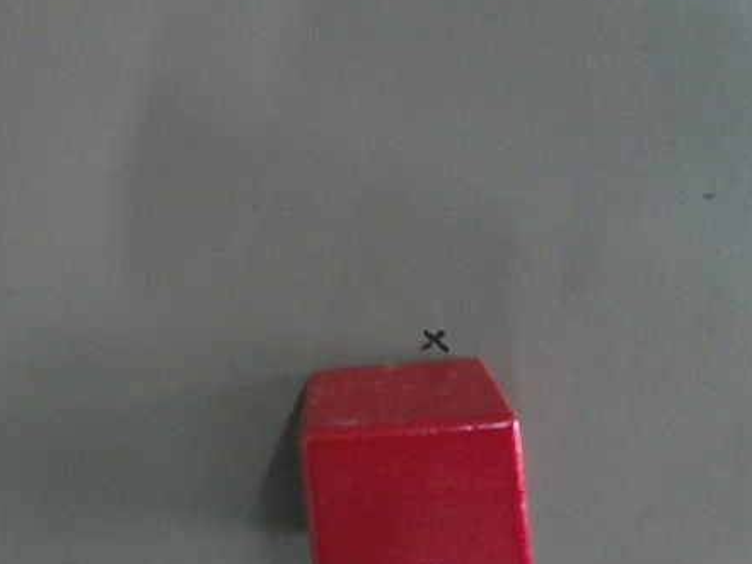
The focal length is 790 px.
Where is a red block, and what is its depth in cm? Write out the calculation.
Location: (413, 464)
Endpoints: (306, 495), (522, 476)
Size in the image = sqrt((522 - 306)^2 + (495 - 476)^2) = 217 px
Physical size ≈ 4.9 cm
Depth = focal length * physical size / size in the image = 790 * 4.9 / 217 = 17.8 cm
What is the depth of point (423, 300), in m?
0.223
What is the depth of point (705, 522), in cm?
22.2
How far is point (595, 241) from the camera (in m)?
0.218
